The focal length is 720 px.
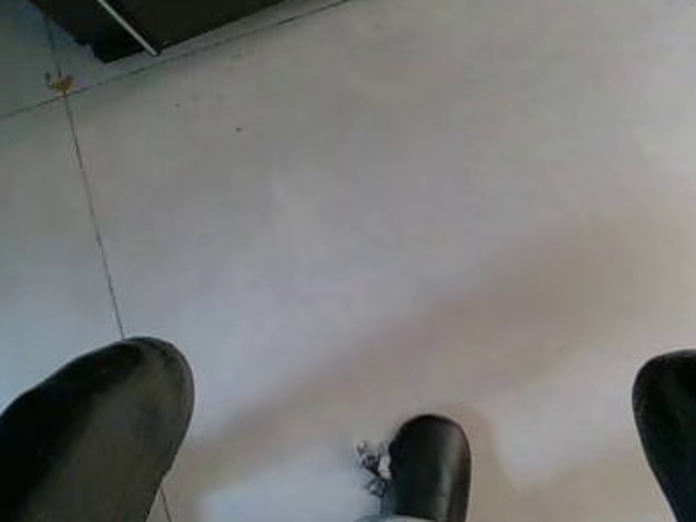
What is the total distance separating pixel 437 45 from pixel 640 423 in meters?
0.561

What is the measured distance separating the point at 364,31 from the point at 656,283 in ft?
1.058

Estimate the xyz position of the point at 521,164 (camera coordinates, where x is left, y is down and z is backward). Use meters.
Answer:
(-0.144, -0.080, -0.603)

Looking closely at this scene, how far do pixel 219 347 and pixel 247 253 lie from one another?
0.086 metres

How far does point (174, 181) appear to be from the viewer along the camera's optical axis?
0.647 metres

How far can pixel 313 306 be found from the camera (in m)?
0.620

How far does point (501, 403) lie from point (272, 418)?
195mm

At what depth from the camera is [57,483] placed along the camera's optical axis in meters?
0.065

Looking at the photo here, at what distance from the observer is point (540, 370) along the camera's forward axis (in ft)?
1.920

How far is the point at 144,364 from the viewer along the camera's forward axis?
0.295 ft

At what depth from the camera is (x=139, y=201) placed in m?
0.649

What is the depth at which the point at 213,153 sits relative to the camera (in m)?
0.644

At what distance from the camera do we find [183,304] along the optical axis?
635mm

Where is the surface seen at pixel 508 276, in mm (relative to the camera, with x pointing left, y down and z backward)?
(-133, 13, -597)

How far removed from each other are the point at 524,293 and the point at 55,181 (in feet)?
1.409

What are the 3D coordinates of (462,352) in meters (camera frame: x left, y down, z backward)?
(-0.095, 0.077, -0.597)

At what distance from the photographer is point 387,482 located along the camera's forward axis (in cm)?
59.5

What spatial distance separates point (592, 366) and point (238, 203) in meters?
0.329
